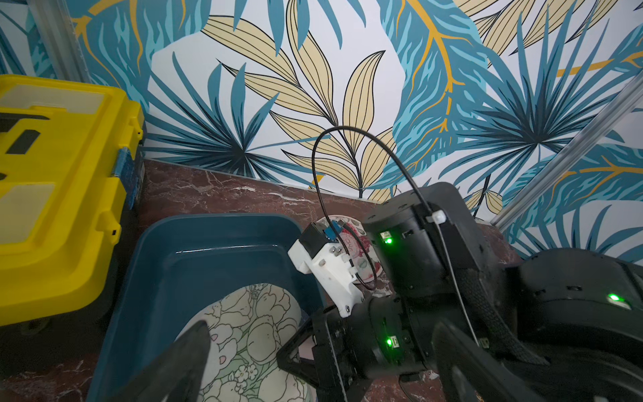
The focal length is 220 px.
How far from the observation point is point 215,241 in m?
0.406

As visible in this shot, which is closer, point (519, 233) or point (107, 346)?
point (107, 346)

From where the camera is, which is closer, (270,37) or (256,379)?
(256,379)

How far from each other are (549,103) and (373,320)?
0.735 metres

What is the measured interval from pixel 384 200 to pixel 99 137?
0.653 m

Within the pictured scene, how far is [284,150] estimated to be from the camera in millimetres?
583

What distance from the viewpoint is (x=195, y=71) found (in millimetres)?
459

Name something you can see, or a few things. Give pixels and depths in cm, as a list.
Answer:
- floral coaster (250,334): 32.4 cm

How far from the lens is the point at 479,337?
14.6cm

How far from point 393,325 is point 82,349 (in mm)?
353

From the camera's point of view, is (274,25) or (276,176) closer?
(274,25)

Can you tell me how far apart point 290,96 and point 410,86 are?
276mm

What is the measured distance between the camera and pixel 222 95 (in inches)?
19.35

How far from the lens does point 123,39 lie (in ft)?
1.368

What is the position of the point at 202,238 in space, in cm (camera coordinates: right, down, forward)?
(-20.6, 6.3, 39.3)

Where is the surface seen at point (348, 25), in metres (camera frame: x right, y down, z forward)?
(0.054, -0.318, 0.438)

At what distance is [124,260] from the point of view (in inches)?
11.37

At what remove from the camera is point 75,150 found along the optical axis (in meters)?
0.258
